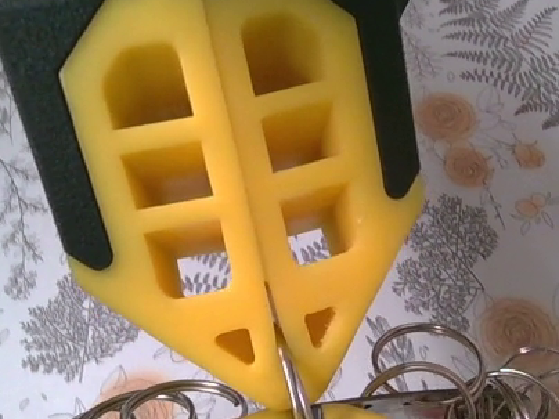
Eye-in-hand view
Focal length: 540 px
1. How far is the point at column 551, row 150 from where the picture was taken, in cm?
about 32.5 cm
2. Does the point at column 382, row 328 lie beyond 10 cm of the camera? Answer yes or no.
yes
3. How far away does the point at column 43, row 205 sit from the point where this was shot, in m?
about 0.329 m
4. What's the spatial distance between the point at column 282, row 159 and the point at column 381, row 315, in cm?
about 20.9 cm
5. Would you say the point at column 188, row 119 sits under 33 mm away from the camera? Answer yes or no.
no
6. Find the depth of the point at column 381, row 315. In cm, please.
about 27.7 cm
